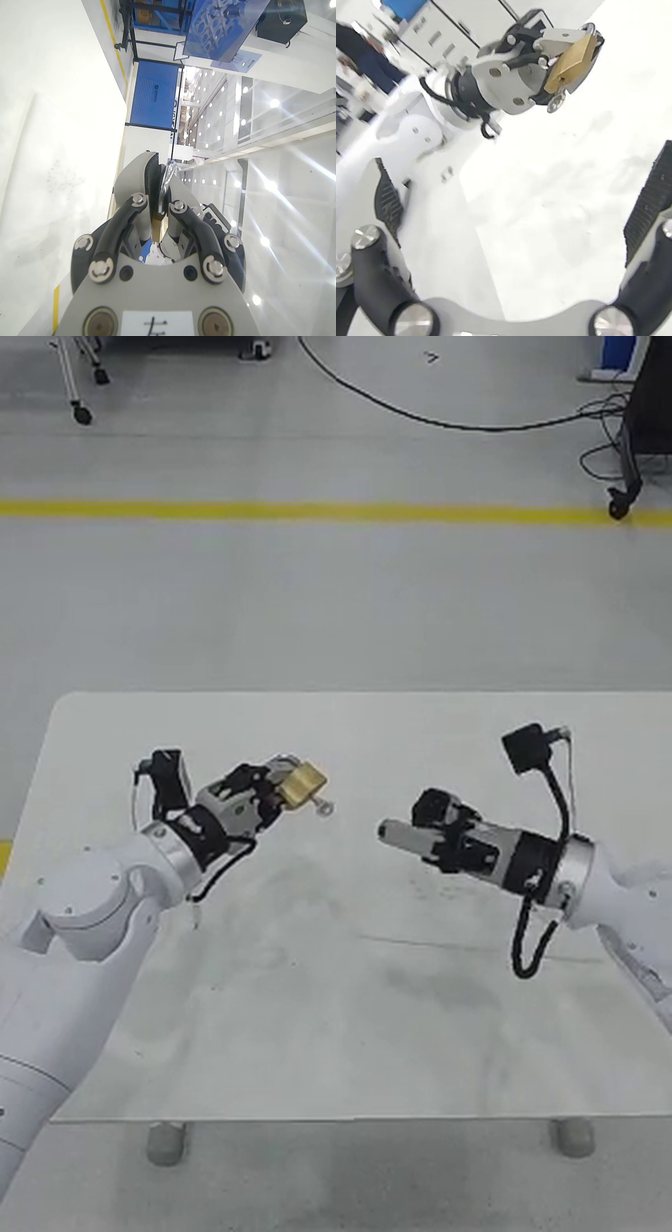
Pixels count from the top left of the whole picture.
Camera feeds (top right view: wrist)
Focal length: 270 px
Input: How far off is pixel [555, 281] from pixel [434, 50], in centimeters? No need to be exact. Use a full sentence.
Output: The direct distance between pixel [434, 50] and pixel [555, 281] works out to 201 cm.
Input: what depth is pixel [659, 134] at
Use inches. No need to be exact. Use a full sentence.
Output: The estimated depth of pixel [659, 134] from the camera is 13 in.
